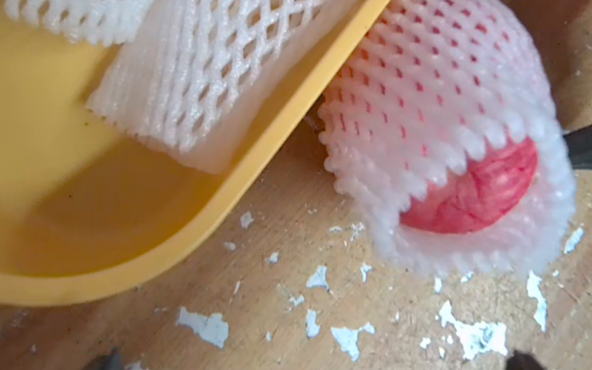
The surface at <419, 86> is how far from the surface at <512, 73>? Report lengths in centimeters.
2.9 centimetres
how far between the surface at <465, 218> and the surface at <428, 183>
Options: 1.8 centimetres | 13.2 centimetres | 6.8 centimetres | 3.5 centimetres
1.8 centimetres
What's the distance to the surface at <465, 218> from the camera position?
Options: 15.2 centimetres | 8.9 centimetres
15.2 centimetres
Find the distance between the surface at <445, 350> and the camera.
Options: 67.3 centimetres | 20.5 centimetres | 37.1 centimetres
20.5 centimetres
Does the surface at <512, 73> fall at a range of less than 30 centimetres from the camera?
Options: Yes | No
Yes
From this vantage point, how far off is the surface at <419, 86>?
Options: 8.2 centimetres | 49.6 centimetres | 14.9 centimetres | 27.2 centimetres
14.9 centimetres
